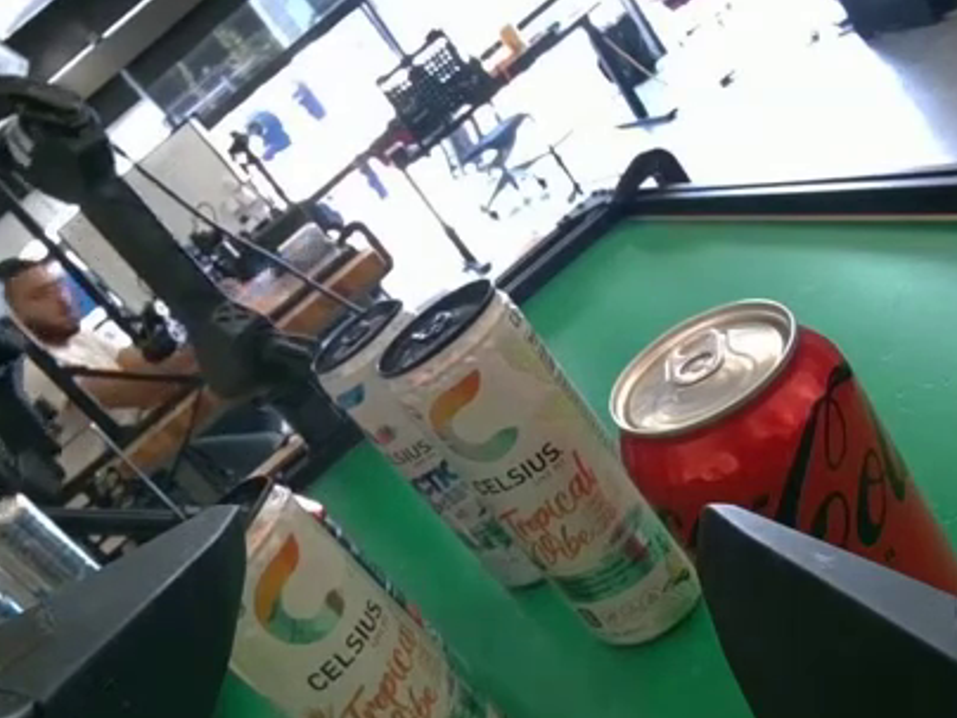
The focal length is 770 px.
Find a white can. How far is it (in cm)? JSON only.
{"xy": [339, 655], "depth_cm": 24.9}
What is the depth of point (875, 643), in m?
0.072
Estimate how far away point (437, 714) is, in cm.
27.5
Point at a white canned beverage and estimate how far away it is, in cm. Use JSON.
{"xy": [472, 373], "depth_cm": 27.0}
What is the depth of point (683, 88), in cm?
364.0
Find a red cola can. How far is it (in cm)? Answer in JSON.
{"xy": [744, 418], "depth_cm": 19.2}
